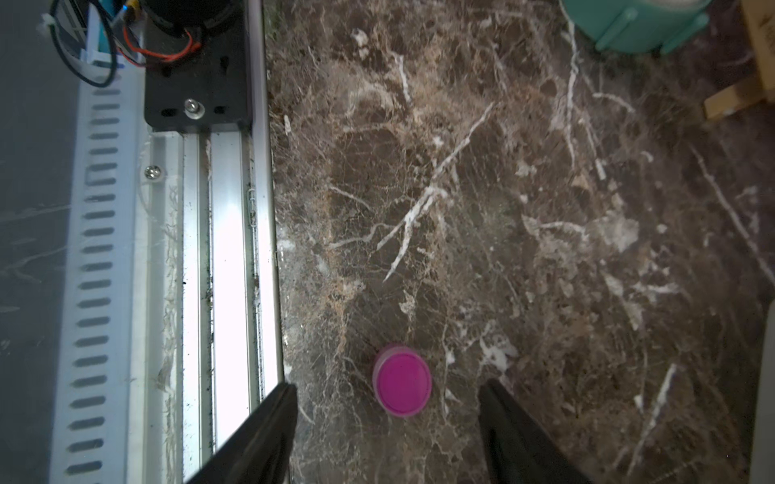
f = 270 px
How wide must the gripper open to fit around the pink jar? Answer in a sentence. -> It's about 3.5cm across.
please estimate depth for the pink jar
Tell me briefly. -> Maybe 15.3cm.
